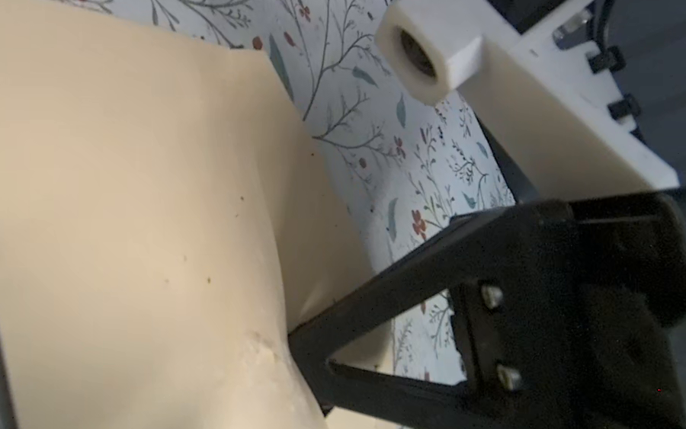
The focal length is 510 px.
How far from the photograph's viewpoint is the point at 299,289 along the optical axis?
7.45 inches

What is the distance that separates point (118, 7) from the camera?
0.15m

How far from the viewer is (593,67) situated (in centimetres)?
17.9

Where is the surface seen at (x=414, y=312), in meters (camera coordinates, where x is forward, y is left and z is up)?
(0.280, -0.032, -0.047)

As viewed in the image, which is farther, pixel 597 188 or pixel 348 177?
pixel 348 177

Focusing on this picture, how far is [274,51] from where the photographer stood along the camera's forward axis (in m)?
0.23

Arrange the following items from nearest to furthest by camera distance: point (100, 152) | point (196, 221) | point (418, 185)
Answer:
point (100, 152), point (196, 221), point (418, 185)

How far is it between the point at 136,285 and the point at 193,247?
0.03 m

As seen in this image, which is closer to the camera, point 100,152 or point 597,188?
point 100,152

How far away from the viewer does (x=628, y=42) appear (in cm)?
53.4

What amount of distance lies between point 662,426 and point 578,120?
7.4 cm

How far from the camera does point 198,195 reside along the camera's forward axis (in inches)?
6.04

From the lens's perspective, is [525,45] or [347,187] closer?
[525,45]

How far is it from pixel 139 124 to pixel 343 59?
176 millimetres

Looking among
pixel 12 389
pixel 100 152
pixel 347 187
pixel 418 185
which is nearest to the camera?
pixel 12 389

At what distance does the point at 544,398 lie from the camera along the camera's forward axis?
0.512 ft

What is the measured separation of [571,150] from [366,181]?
0.381 feet

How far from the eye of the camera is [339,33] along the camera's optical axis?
30.4 cm

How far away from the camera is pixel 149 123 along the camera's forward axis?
0.14 m

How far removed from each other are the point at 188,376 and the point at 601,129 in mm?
128

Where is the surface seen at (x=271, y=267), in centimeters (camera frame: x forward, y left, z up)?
(17.7, 2.6, -1.7)

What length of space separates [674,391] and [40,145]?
0.15 meters

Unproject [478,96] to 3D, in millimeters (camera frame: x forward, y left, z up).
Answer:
(178, -39, 35)
